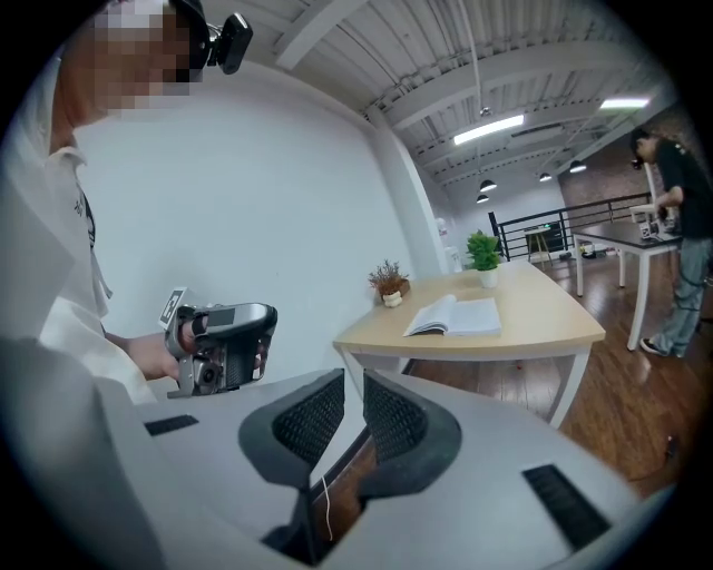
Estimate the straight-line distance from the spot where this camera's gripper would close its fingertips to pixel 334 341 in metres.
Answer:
0.75

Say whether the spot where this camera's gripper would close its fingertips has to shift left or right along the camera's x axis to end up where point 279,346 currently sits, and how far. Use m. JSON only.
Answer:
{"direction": "left", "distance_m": 0.291}

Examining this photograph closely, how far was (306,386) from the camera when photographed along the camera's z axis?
8.1 centimetres

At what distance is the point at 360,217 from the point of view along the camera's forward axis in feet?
3.94

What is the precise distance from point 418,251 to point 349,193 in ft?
3.45

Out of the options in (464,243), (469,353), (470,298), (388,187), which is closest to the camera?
(469,353)

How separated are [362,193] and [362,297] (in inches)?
34.52

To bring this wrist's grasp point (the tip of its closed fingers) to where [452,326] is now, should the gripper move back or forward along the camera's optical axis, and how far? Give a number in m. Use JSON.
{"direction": "forward", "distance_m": 0.423}

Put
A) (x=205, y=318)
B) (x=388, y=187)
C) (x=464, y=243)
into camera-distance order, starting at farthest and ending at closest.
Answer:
(x=464, y=243) → (x=388, y=187) → (x=205, y=318)

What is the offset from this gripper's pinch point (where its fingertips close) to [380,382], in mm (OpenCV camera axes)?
(22, 1, -19)

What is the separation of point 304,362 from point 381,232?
117.3 cm

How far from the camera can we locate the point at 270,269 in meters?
0.65

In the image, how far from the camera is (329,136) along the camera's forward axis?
108.9 centimetres

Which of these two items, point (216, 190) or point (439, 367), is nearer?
point (216, 190)

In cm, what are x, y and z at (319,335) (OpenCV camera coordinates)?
(-16.4, 23.0, 78.1)

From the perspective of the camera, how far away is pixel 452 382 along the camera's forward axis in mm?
1086

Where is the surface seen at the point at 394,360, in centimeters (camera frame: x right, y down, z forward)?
(32.4, 57.0, 124.7)

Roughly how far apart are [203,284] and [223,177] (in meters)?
0.46

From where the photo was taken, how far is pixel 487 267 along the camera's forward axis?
68.3 cm

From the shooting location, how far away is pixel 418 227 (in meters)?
1.75

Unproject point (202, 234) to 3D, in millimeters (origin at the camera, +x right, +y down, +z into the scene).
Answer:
(-538, -190, 466)

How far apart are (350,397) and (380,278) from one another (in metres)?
0.69

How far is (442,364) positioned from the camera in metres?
1.33

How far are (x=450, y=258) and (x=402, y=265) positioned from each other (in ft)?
3.74

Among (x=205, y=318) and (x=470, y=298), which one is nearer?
(x=205, y=318)

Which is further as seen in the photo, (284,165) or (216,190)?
(284,165)

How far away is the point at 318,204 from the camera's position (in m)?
0.90
